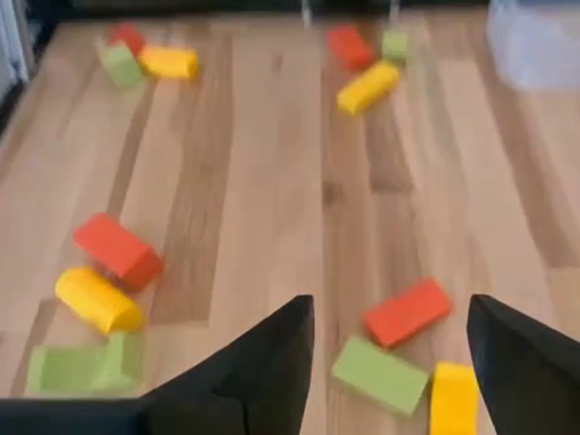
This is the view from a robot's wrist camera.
In this photo, the way the red block at pixel (x=406, y=312) must go, left or right, to reach the yellow block at pixel (x=94, y=299) is left.
Which way the green block at pixel (x=382, y=377) moves to reach the yellow block at pixel (x=94, y=299), left or right in the image: left.
The green block at pixel (x=382, y=377) is the target; the vertical direction the yellow block at pixel (x=94, y=299) needs to travel in the image is down.
